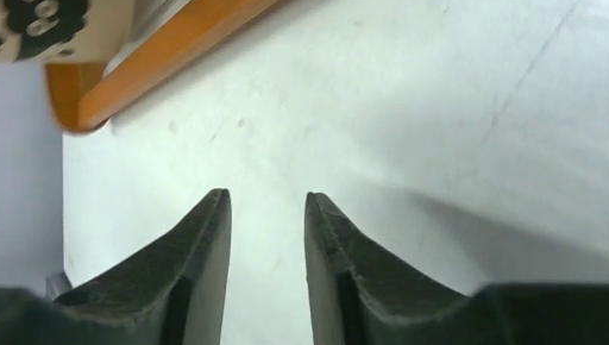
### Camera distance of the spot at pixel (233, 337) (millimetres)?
I'd estimate 263 mm.

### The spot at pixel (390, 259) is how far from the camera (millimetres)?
I'd say 96 mm.

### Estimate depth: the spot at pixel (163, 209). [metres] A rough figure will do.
Approximately 0.31 m.

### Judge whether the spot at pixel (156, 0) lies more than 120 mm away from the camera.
yes

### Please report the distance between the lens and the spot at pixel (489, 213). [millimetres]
Roughly 141 mm.

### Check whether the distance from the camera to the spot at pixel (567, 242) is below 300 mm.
yes

